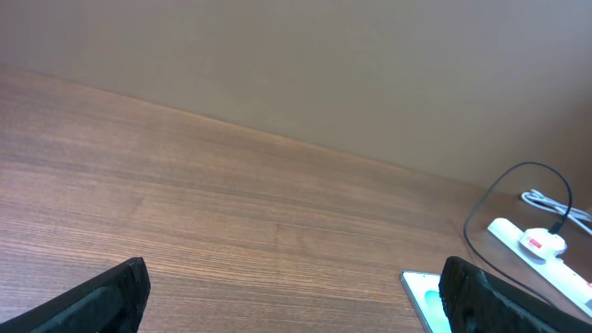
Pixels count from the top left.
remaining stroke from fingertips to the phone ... 0.201 m.
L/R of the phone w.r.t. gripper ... Right.
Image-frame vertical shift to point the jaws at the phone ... Down.
